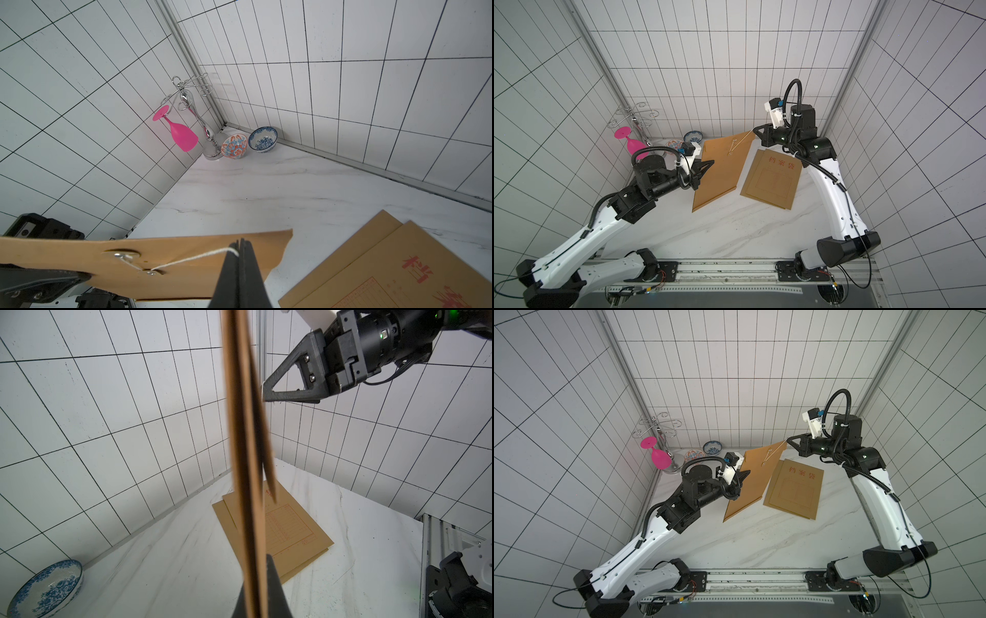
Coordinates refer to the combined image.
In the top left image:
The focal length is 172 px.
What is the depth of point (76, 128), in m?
0.563
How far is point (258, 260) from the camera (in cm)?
11.7
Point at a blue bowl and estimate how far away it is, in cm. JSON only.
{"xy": [263, 140], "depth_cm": 72.5}
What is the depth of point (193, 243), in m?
0.108
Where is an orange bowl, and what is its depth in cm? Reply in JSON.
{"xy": [233, 146], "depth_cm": 76.9}
